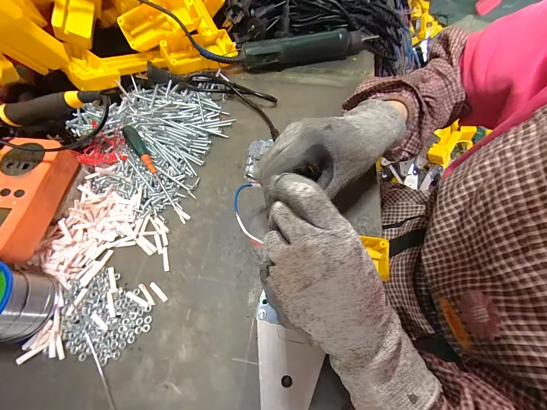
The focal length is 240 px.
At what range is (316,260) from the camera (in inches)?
5.72

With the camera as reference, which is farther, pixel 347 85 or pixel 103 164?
pixel 347 85

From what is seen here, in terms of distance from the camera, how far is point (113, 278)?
252mm

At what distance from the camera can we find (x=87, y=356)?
0.730 feet

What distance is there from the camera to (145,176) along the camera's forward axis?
303mm

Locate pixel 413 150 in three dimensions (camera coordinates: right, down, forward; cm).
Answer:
(16.4, -6.3, 27.8)

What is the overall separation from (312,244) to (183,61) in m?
0.384

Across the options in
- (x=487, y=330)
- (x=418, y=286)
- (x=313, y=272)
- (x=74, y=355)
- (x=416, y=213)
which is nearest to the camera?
(x=313, y=272)

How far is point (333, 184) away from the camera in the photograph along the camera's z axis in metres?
0.204

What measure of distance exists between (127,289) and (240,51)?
1.280 ft

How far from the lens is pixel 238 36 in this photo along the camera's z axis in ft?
1.385

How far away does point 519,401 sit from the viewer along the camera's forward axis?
0.193m

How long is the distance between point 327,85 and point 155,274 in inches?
14.95

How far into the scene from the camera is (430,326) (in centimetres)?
31.5

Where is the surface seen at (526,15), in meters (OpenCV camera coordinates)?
(0.257, -0.192, 0.241)

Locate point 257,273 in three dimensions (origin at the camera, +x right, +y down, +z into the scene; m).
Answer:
(-0.018, 0.075, 0.260)

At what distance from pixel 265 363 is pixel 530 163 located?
0.274 metres

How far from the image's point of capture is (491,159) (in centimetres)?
22.6

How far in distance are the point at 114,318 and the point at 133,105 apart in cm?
28.5

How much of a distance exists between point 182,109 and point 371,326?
361 mm

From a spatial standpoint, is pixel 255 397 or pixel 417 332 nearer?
pixel 255 397

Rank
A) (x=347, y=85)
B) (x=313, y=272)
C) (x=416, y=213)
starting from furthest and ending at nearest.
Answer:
(x=416, y=213), (x=347, y=85), (x=313, y=272)

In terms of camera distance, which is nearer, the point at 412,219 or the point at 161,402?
the point at 161,402
